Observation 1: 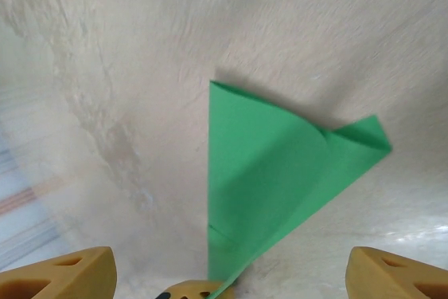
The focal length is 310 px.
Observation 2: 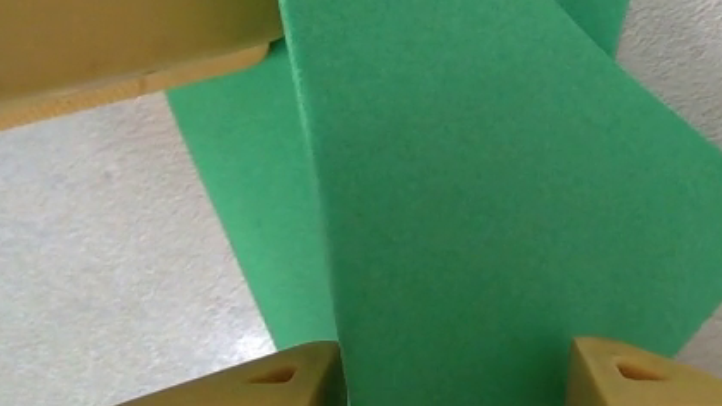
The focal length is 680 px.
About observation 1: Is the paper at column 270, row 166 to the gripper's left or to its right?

right

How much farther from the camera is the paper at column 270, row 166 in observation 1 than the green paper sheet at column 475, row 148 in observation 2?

0.071 m

